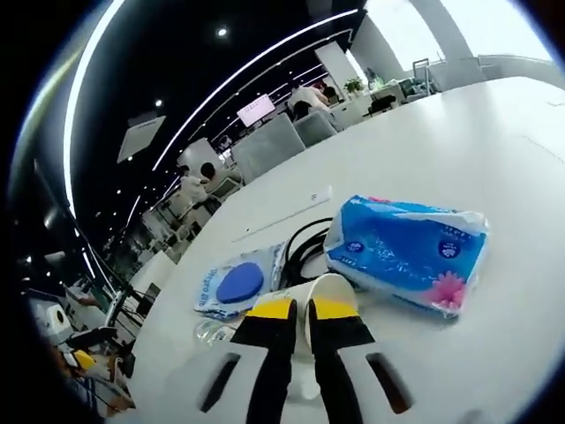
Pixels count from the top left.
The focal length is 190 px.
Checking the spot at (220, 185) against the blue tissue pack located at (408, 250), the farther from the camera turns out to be the spot at (220, 185).
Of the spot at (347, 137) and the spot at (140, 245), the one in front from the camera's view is the spot at (347, 137).
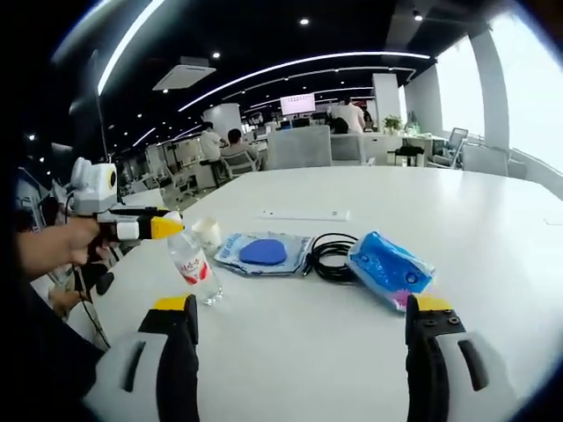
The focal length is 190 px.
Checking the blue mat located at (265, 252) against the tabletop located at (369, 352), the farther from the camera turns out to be the blue mat.
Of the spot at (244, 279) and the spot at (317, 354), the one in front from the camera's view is the spot at (317, 354).
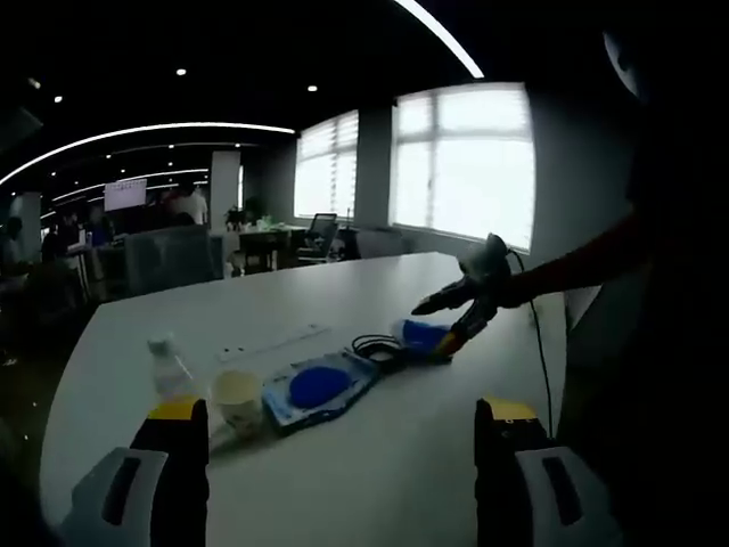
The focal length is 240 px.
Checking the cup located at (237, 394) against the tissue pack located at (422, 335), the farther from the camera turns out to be the tissue pack.
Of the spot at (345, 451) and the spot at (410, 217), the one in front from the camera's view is the spot at (345, 451).
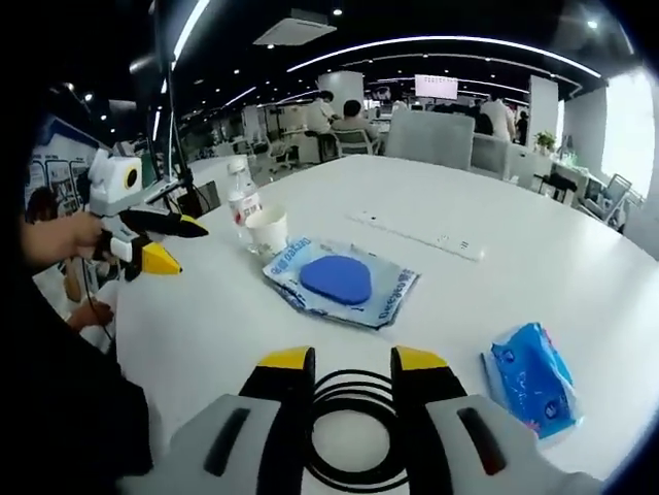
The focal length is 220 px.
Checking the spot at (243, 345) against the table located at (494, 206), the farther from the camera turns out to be the table located at (494, 206).
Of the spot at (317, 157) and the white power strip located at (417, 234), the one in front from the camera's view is the white power strip located at (417, 234).
